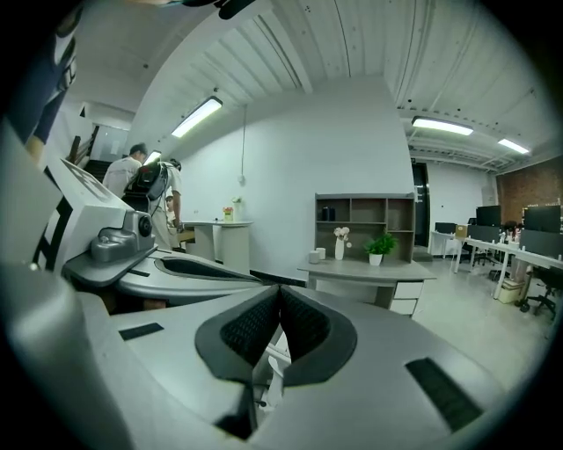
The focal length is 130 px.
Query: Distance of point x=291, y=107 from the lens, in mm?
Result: Approximately 1348 millimetres.
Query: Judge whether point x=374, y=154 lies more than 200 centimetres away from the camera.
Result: no
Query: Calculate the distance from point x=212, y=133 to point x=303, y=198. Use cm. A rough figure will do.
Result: About 211 centimetres apart.
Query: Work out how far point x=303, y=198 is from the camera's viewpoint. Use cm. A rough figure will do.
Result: 135 centimetres from the camera.
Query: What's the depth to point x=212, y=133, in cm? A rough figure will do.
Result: Somewhere near 199 centimetres.
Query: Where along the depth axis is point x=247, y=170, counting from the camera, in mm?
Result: About 1645 millimetres from the camera.
